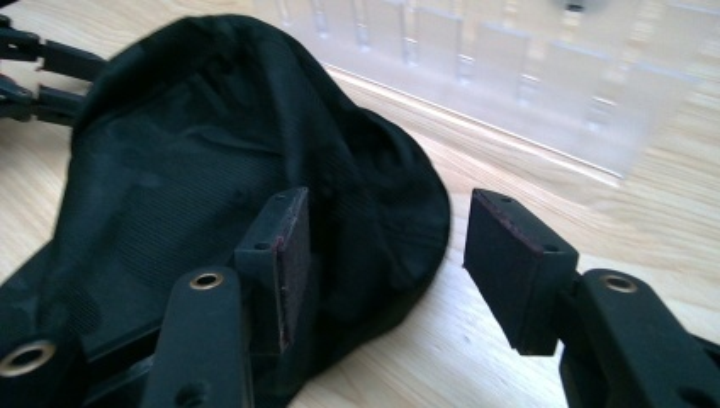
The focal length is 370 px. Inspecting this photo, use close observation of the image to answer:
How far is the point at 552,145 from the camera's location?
9.22 inches

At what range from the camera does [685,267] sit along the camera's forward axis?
0.602ft

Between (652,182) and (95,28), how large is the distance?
499mm

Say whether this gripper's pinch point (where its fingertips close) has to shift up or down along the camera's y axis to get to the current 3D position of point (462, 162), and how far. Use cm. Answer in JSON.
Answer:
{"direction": "up", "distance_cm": 3.3}

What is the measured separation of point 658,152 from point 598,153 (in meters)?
0.04

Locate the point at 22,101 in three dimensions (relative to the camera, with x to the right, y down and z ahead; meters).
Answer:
(-0.213, -0.065, 0.232)

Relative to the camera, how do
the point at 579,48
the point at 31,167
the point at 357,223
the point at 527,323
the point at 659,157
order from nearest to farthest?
the point at 527,323
the point at 357,223
the point at 579,48
the point at 659,157
the point at 31,167

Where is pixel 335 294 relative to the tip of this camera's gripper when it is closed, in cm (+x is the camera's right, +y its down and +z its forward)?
(-1.8, 2.8, 2.9)

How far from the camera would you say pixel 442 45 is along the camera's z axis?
9.23 inches

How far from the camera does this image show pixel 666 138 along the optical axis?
0.23 metres

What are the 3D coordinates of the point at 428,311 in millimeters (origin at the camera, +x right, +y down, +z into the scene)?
(34, 53, 182)

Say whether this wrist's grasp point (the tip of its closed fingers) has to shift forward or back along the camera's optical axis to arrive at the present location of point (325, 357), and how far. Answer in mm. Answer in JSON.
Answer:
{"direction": "forward", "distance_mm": 41}

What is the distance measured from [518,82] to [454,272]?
123 millimetres

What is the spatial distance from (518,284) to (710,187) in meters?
0.21

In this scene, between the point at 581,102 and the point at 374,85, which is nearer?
the point at 581,102

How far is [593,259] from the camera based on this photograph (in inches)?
7.47

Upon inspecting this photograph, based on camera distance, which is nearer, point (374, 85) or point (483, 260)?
point (483, 260)

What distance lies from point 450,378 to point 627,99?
0.18 metres

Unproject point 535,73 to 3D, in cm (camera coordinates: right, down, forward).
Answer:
(10.3, -7.6, 21.4)

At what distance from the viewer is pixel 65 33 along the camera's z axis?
1.227 feet

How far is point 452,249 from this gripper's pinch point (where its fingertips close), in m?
0.10

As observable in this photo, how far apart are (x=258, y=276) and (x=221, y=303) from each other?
0.01 m

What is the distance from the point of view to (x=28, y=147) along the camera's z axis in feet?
0.89

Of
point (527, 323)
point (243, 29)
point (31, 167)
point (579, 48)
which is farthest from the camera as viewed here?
point (31, 167)

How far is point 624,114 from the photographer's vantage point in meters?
0.21

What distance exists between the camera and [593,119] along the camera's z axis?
220 mm

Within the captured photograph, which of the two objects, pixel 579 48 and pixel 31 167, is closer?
pixel 579 48
